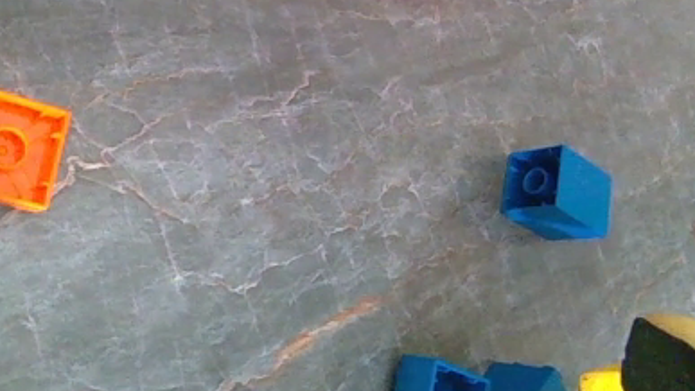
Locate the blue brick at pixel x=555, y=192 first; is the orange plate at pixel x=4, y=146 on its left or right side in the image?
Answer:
left
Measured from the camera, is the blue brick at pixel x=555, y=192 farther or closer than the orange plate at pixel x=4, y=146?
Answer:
farther
